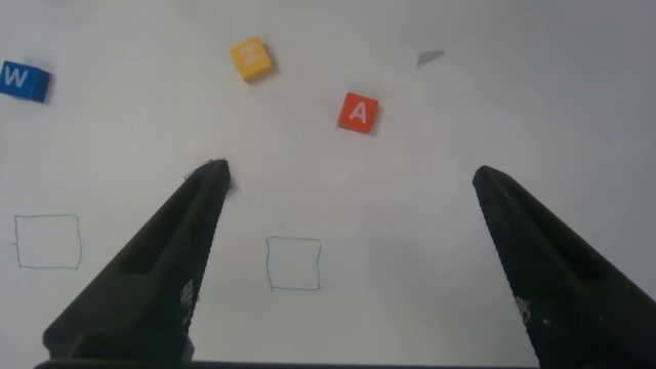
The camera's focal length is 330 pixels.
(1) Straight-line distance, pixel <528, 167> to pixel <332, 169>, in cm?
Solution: approximately 18.9 cm
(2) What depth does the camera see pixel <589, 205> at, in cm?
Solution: approximately 31.9 cm
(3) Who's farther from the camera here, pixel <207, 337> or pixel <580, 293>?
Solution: pixel <207, 337>
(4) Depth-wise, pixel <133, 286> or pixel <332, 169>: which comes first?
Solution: pixel <133, 286>
